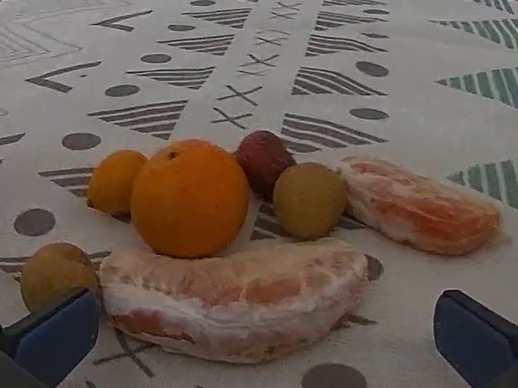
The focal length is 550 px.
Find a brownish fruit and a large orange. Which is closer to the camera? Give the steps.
Brownish fruit: at (263, 157), depth ≈ 20.2 cm
Large orange: at (190, 192), depth ≈ 17.3 cm
Compare the depths: 17.3 < 20.2
Closer: large orange
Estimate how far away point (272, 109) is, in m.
0.255
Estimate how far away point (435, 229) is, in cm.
18.0
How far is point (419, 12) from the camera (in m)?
0.363
